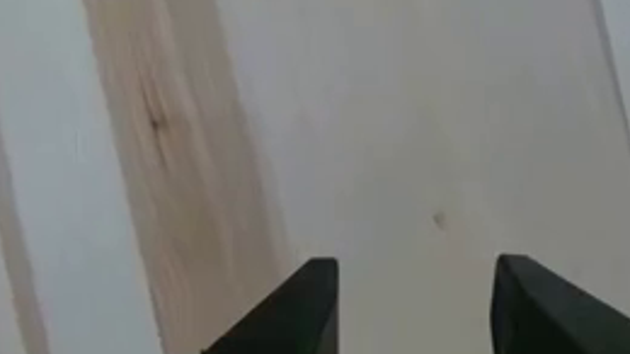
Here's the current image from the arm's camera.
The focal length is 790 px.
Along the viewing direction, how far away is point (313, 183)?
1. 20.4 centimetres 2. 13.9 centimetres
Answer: 1
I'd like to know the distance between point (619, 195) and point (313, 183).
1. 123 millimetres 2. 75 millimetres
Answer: 2
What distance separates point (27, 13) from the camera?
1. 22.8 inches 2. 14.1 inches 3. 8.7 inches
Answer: 3
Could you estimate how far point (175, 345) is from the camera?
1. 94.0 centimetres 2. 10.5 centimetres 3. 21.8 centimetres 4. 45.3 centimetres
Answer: 3
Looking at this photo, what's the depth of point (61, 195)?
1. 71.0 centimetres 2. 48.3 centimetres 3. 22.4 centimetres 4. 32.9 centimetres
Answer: 3
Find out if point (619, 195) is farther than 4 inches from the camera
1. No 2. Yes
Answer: 2
